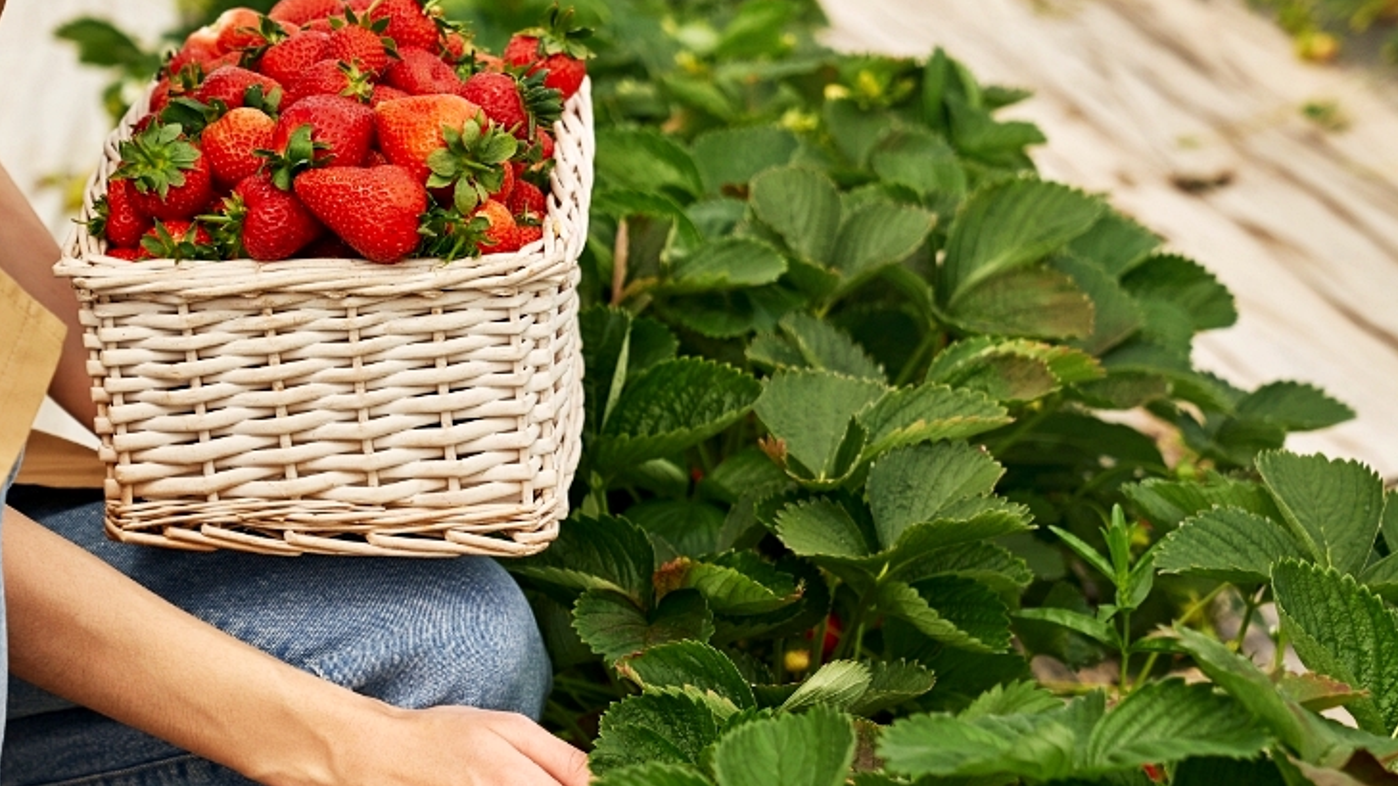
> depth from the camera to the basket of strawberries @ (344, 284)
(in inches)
Roughly 55.0in
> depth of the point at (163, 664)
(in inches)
Roughly 55.5in
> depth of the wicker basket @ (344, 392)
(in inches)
Roughly 55.9in
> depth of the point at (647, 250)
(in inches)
Roughly 73.8in
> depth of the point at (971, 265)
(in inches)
Roughly 73.9in
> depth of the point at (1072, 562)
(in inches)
Roughly 74.1in
